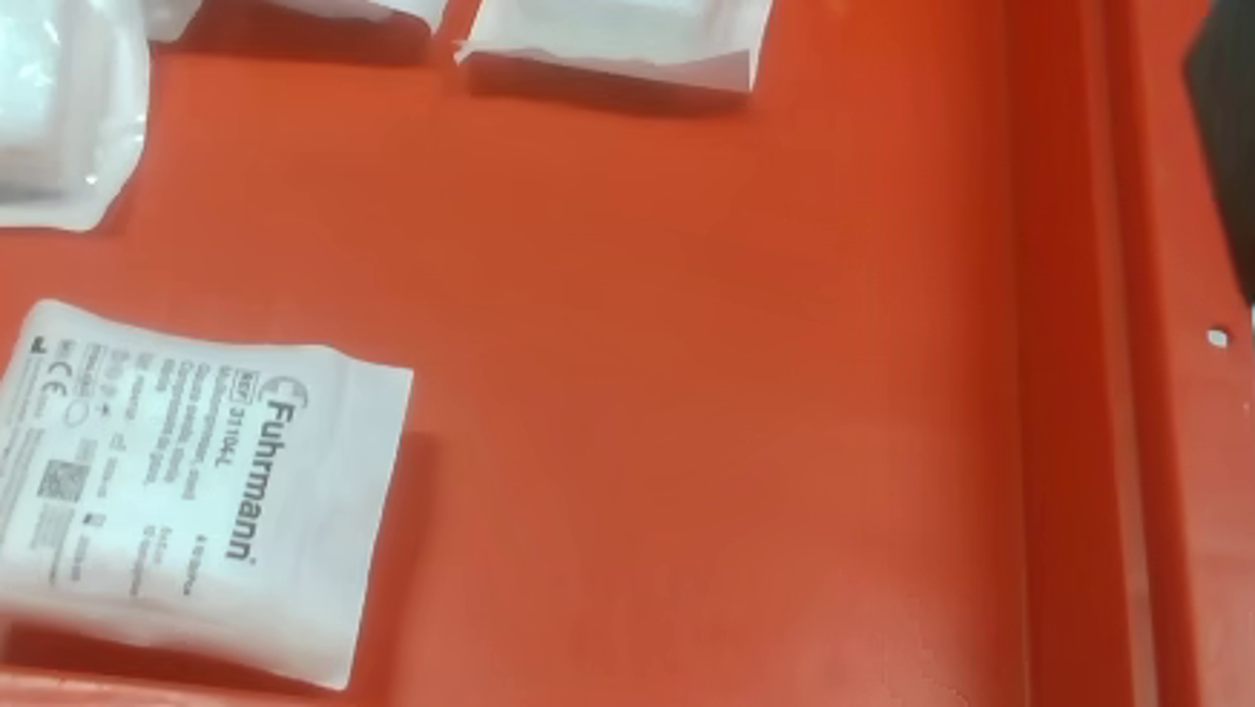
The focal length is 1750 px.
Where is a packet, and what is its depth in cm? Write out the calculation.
Position in the image: (156, 490)
Opposite edges: (124, 640), (188, 339)
Size in the image = sqrt((188 - 124)^2 + (640 - 339)^2) = 308 px
Real size: about 6.4 cm
Depth = focal length * real size / size in the image = 1750 * 6.4 / 308 = 36.4 cm
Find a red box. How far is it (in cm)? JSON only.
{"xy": [825, 639], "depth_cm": 35.6}
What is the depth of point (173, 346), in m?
0.363
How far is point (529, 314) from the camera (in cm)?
39.9
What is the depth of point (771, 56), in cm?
43.8
